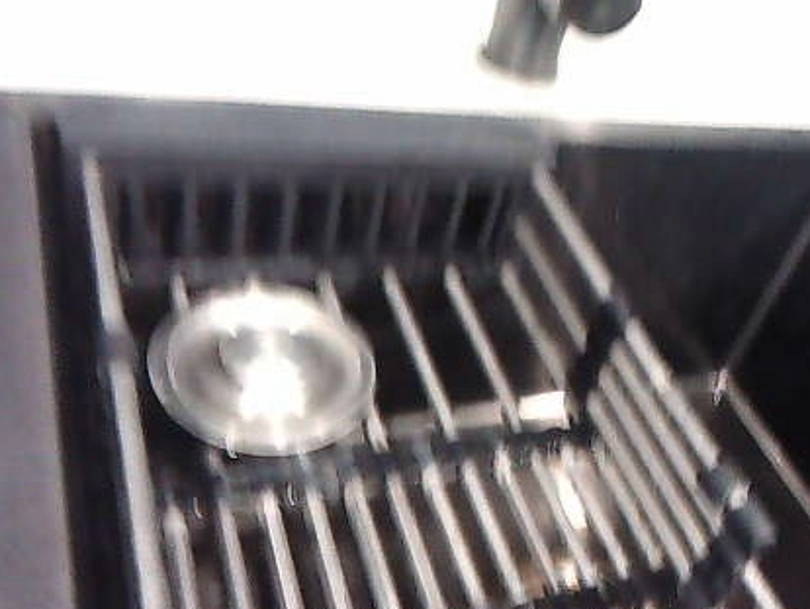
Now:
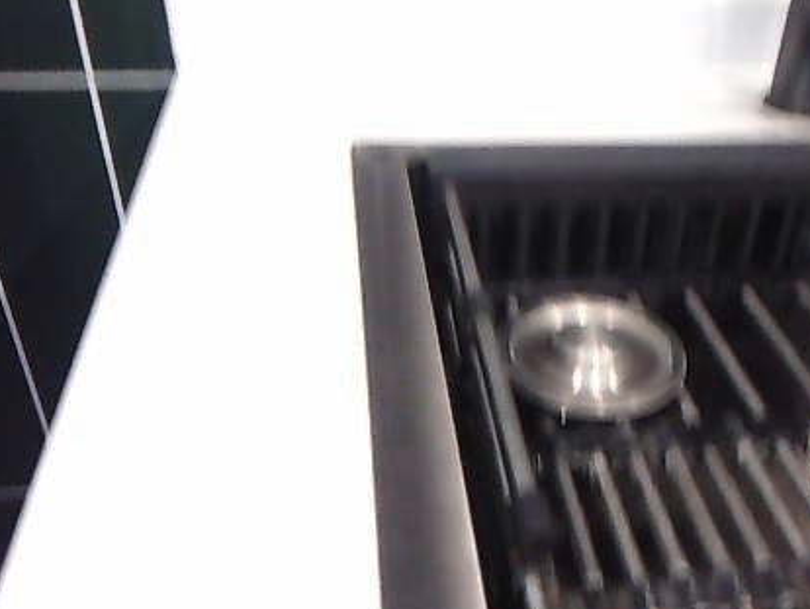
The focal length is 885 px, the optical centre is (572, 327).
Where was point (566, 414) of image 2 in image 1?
[234, 446]
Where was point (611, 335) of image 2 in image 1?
[294, 342]
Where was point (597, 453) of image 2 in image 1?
[267, 491]
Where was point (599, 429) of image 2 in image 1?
[272, 462]
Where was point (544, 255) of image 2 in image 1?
[218, 233]
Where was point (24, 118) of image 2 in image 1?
out of view
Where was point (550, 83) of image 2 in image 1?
[232, 0]
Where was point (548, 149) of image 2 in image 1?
[220, 115]
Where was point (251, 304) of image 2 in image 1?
out of view
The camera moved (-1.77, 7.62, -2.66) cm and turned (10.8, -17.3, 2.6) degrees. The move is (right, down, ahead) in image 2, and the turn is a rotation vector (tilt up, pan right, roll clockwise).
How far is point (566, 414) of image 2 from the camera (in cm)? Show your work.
In image 1: (234, 446)
Lens distortion: small
Corrected for the turn = (234, 446) rotated by (-10.8, 17.3, -2.6) degrees = (518, 619)
Disparity in y = 619 - 414 = 205 px
Pixels from centre = 619 - 327 = 292 px
Depth = (focal length * move down - pixels from centre * move ahead) / disparity = (885 * 7.62 - 292 * (-2.66)) / 205 = (6743.7 - (-776.72)) / 205 = 7520.42 / 205 = 36.7 cm
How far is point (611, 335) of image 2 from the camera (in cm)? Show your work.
In image 1: (294, 342)
Lens distortion: small
Corrected for the turn = (294, 342) rotated by (-10.8, 17.3, -2.6) degrees = (572, 514)
Disparity in y = 514 - 335 = 179 px
Pixels from centre = 514 - 327 = 187 px
Depth = (focal length * move down - pixels from centre * move ahead) / disparity = (885 * 7.62 - 187 * (-2.66)) / 179 = (6743.7 - (-497.42)) / 179 = 7241.12 / 179 = 40.5 cm
